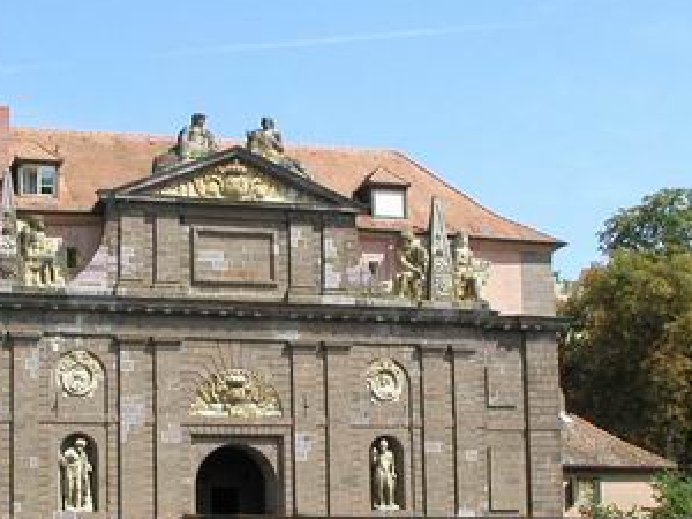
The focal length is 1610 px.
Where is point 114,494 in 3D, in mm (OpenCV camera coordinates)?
(-5090, 5163, 34874)

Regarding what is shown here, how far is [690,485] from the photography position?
43589mm

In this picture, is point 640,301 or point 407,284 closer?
point 407,284

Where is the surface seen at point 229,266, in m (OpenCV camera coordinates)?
(-2.66, 0.16, 36.59)

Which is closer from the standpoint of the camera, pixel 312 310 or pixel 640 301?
pixel 312 310

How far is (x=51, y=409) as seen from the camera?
114ft

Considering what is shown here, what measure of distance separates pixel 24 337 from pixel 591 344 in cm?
2225

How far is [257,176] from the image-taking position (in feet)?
121

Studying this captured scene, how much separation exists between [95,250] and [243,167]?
3896mm

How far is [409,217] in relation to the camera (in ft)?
134

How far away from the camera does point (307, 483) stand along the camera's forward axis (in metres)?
36.3

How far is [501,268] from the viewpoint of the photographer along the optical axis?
4122cm

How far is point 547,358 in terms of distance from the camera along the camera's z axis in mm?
39548

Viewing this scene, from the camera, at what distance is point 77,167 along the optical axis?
38831mm

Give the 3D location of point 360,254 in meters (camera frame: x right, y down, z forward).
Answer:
(0.35, -0.11, 38.28)

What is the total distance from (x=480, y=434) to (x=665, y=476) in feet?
28.5

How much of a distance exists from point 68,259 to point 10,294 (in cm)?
271

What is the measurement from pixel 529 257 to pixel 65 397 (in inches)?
515

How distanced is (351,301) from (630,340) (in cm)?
1534

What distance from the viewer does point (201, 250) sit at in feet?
120
